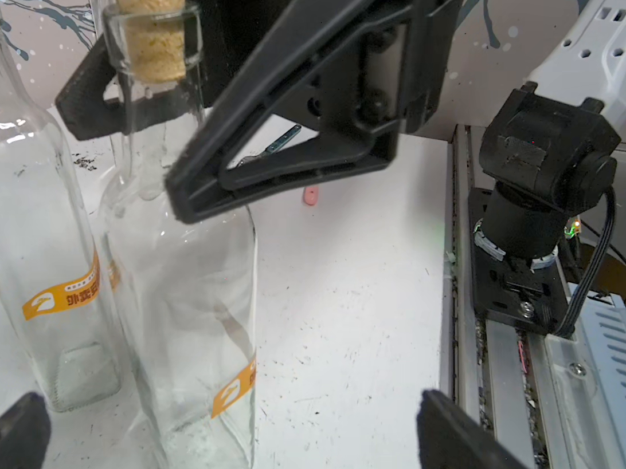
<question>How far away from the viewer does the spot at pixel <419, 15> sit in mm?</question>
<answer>102 mm.</answer>
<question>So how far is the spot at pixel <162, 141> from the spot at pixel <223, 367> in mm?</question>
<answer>95 mm.</answer>
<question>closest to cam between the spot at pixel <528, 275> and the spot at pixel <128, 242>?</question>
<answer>The spot at pixel <128, 242>.</answer>
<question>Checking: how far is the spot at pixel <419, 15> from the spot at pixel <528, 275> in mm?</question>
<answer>365 mm.</answer>
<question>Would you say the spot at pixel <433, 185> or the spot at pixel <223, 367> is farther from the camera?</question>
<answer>The spot at pixel <433, 185>.</answer>
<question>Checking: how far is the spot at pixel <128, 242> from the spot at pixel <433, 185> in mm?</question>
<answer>485 mm.</answer>
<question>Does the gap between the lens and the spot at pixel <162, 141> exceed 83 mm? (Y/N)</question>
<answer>Y.</answer>
